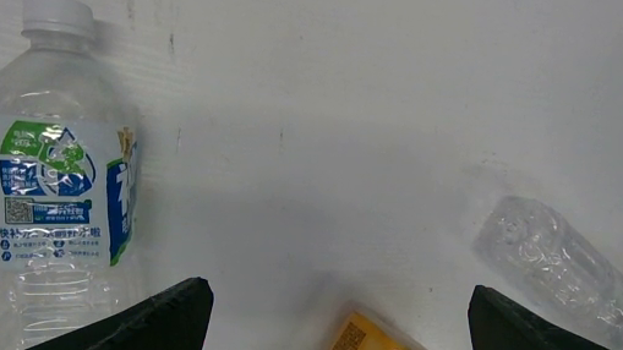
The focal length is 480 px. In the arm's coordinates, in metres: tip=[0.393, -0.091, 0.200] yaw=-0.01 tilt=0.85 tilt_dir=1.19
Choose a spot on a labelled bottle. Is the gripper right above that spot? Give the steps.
Labelled bottle: pixel (56, 129)
Going straight down, the gripper lands at: (243, 235)
Offset right in the picture ≈ -0.093 m
Offset up in the picture ≈ 0.058 m
Picture right, in the arm's axes = (cos(yaw), sin(yaw)) = (cos(-0.01), sin(-0.01)) = (1.000, -0.010)
Picture up, in the arm's axes = (-sin(yaw), cos(yaw)) = (0.010, 1.000)
Move = offset right · picture right + offset up · picture up = -0.093 · (1.000, -0.010) + 0.058 · (0.010, 1.000) = (-0.092, 0.059) m
New position = tip + move = (0.393, -0.091) + (-0.092, 0.059) = (0.301, -0.032) m
Length of the move = √((-0.092)² + 0.059²) = 0.109 m
Lined up (within 0.02 m)? 0.109 ≥ 0.02, so no
